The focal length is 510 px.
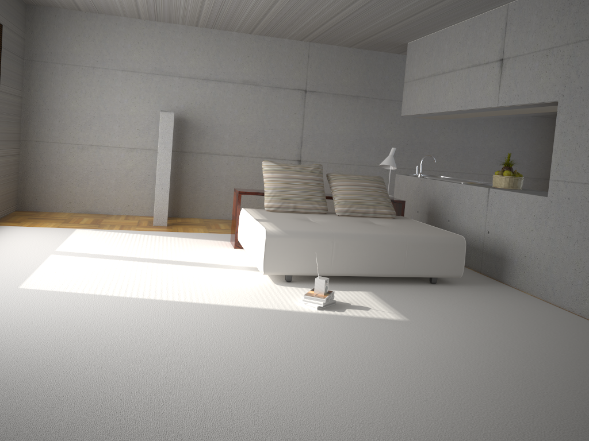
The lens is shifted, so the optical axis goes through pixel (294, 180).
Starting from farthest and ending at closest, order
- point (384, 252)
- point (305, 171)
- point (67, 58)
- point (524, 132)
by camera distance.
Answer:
point (524, 132) > point (67, 58) > point (305, 171) > point (384, 252)

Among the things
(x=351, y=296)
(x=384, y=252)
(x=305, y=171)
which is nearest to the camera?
(x=351, y=296)

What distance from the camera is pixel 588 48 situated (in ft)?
15.3

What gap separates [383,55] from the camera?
29.9 feet

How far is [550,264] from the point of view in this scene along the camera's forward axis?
4945mm

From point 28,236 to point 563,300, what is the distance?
230 inches

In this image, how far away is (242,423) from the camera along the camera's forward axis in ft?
7.73

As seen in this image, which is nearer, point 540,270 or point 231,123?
point 540,270

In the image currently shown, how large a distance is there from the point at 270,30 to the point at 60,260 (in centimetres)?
481

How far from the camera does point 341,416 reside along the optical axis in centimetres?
249

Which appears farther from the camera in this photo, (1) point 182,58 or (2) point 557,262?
(1) point 182,58

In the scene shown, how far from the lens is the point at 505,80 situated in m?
5.78

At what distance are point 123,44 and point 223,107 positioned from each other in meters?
1.83

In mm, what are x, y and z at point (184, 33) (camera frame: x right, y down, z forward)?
(-1775, -2384, 8238)

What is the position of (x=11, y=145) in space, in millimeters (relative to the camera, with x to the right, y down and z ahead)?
(-4088, -496, 7337)

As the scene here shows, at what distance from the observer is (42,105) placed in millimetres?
7810

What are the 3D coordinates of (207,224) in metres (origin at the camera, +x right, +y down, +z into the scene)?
(-1.36, 0.70, 7.94)

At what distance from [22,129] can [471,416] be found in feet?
24.6

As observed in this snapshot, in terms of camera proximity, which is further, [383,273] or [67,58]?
[67,58]

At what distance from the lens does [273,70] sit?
864 centimetres

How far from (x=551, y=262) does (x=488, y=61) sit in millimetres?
2535

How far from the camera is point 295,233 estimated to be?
482cm

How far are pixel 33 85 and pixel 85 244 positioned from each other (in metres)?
3.30
